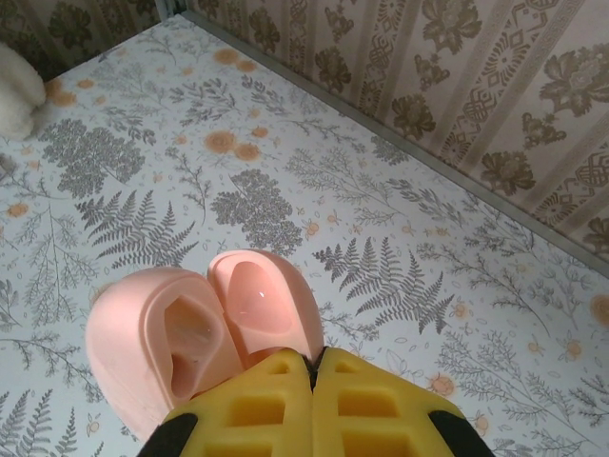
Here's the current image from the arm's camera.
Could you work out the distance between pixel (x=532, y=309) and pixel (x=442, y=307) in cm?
About 9.9 cm
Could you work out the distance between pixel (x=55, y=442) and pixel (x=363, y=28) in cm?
About 54.8 cm
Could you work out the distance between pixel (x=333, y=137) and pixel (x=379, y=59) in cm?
About 11.6 cm
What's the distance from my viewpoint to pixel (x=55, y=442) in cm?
About 31.8 cm
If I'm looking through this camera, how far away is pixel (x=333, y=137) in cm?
About 51.1 cm
